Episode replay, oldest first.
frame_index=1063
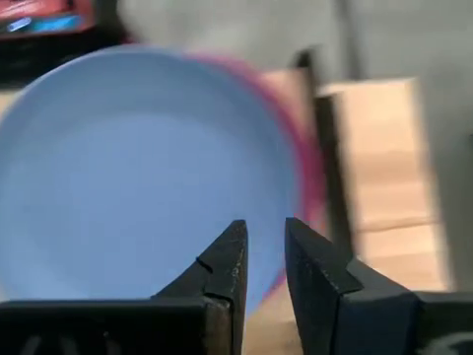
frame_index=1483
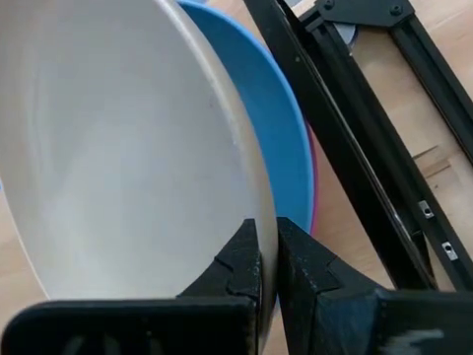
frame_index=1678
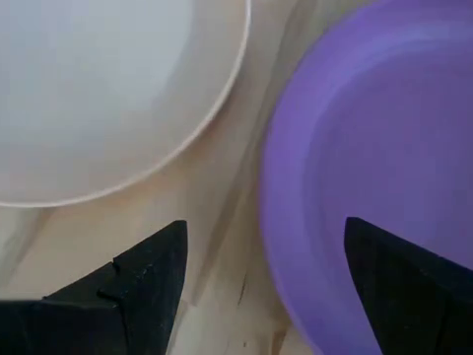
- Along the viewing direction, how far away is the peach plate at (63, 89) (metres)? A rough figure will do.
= 0.16
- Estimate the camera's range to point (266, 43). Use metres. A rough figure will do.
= 0.17
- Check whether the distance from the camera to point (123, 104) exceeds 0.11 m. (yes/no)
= Yes.
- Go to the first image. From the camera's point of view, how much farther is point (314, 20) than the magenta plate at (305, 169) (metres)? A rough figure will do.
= 1.15
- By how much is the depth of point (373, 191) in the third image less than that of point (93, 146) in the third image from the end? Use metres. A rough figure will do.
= 0.08
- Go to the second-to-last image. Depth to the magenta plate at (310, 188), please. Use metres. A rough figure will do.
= 0.14
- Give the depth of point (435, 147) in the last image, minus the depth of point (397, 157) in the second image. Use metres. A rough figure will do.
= -0.11
